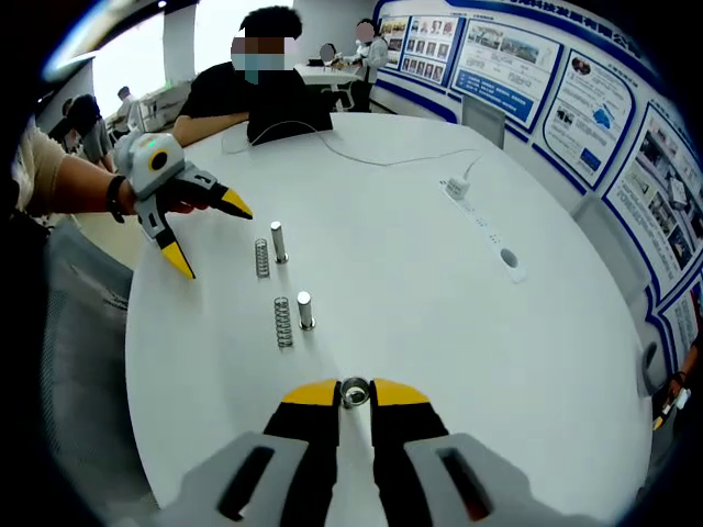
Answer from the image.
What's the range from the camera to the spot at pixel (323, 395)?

From where the picture was taken, the spot at pixel (323, 395) is about 3.3 in away.

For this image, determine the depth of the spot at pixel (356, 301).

The camera sees the spot at pixel (356, 301) at a depth of 10.1 in.

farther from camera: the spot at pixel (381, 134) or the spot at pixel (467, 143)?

As for the spot at pixel (381, 134) and the spot at pixel (467, 143), the farther away is the spot at pixel (467, 143).

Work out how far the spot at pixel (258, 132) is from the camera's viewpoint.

The camera is separated from the spot at pixel (258, 132) by 17.8 in.

